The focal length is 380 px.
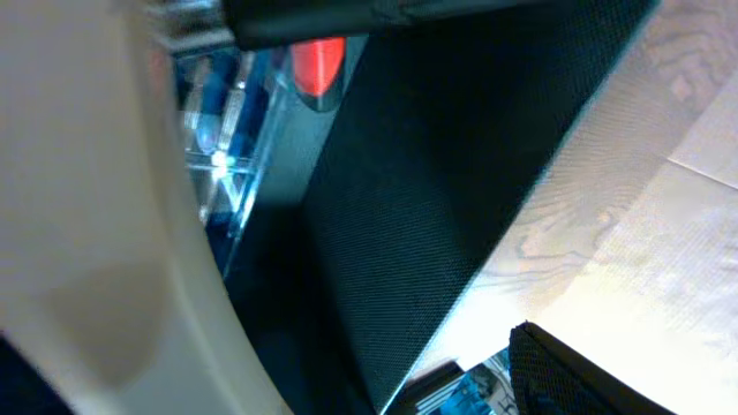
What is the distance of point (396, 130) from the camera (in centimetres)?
11.5

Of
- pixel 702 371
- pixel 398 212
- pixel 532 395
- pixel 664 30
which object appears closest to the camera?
pixel 532 395

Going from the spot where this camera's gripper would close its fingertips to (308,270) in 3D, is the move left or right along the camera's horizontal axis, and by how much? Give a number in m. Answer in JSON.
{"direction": "left", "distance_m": 0.023}

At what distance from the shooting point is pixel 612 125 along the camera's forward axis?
1.148 ft

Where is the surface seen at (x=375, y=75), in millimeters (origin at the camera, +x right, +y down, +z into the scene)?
(1, -44, 123)

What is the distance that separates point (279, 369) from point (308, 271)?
1.50 inches

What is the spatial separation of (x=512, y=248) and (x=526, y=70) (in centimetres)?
30.8

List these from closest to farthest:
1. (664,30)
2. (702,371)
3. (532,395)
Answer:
(532,395)
(664,30)
(702,371)

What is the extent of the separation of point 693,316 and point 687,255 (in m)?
0.098

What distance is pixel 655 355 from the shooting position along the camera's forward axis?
0.631 metres

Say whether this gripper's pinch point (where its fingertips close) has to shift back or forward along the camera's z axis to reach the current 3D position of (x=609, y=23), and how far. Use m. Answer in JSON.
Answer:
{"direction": "back", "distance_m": 0.020}

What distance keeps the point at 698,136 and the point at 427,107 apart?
0.690 meters

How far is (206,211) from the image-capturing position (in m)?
0.118

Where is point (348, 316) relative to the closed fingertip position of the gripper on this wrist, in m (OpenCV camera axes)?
(-0.007, 0.003, 0.031)

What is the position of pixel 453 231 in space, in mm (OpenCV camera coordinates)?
(22, 6, 99)

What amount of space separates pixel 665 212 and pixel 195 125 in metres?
0.739

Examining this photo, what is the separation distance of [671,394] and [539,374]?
30.10 inches

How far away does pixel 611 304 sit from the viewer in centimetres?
67.2

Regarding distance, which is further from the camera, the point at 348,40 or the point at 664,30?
the point at 664,30

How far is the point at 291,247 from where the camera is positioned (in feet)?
0.500

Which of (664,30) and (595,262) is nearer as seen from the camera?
(664,30)

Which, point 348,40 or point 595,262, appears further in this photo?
point 595,262

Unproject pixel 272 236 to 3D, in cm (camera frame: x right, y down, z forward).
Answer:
(-3.9, 1.1, 14.9)

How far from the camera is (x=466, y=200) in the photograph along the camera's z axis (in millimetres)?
97

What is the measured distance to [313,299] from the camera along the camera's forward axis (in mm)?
140

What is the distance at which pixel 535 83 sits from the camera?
8.5cm

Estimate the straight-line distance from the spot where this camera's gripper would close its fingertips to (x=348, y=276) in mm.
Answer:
34
